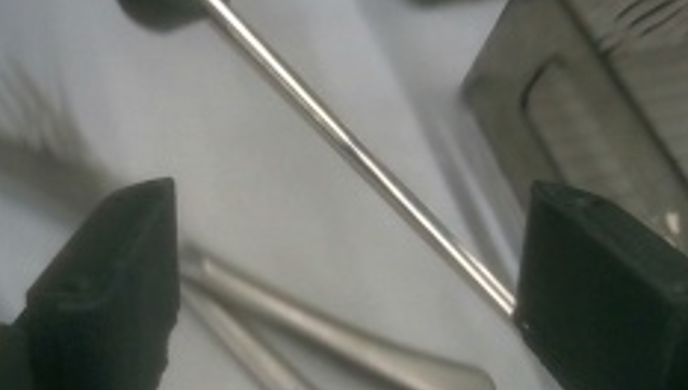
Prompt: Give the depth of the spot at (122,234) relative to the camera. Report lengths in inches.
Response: 3.2 inches

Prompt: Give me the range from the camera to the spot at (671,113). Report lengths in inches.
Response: 12.0 inches

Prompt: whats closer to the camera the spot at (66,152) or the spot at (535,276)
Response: The spot at (535,276)

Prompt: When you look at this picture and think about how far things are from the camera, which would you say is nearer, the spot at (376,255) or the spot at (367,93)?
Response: The spot at (376,255)

